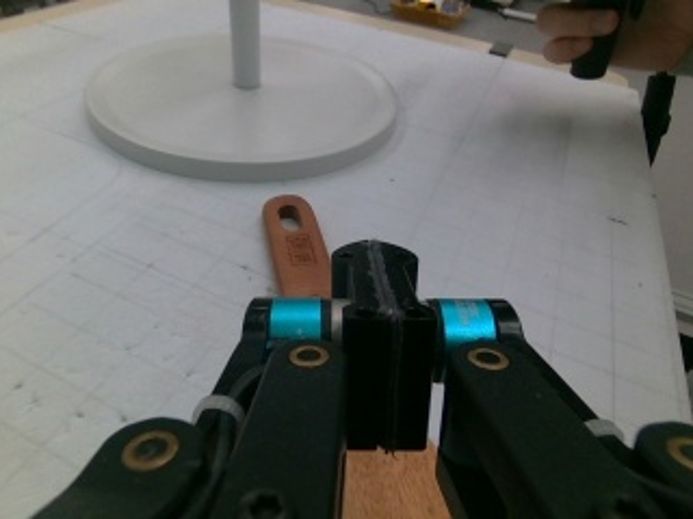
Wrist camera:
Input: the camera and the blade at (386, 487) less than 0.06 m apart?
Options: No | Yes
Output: No
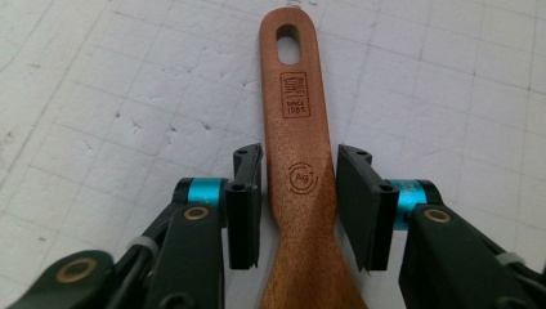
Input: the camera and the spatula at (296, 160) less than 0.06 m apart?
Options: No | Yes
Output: No
